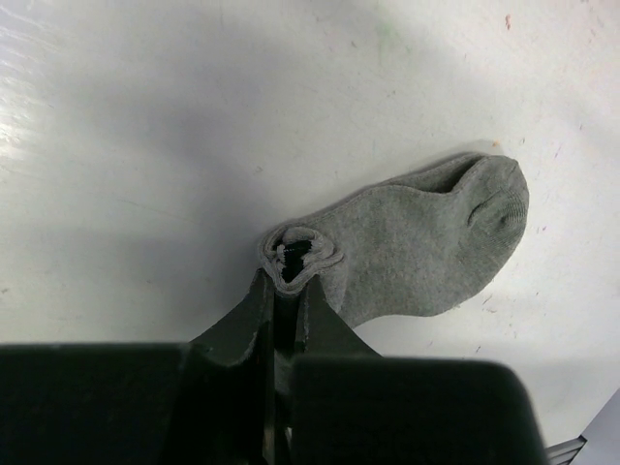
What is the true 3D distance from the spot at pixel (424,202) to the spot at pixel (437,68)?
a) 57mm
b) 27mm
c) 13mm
a
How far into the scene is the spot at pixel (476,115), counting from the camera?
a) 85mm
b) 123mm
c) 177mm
c
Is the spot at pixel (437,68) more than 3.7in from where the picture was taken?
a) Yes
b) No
a
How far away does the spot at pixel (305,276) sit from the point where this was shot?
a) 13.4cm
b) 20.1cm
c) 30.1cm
a
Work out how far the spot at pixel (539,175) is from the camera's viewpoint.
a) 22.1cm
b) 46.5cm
a
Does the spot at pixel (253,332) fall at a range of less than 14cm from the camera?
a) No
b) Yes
b
